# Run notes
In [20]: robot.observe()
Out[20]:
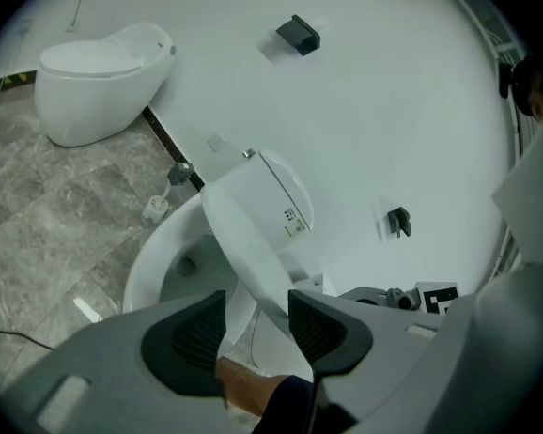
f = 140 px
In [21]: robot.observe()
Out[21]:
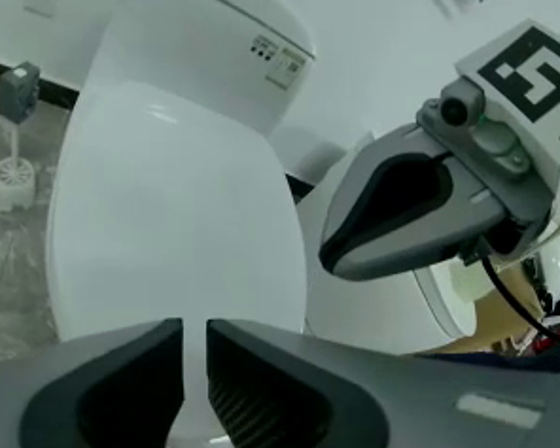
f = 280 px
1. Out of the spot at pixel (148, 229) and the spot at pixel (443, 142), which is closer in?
The spot at pixel (443, 142)
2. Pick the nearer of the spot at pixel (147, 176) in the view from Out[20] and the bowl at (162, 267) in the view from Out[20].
The bowl at (162, 267) in the view from Out[20]
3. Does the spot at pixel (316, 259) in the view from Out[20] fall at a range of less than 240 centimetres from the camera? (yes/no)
Yes
